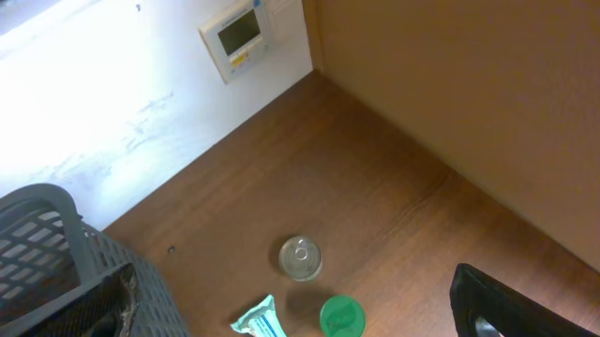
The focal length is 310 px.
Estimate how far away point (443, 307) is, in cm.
49.3
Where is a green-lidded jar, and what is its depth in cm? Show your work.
Location: (342, 313)
Endpoints: (321, 315), (365, 315)
Span in the image = 365 - 321 = 44 px
Physical span ≈ 6.3 cm
Depth = focal length · physical span / span in the image = 310 · 6.3 / 44 = 44.4 cm
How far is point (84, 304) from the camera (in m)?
0.071
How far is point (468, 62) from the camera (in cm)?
43.1
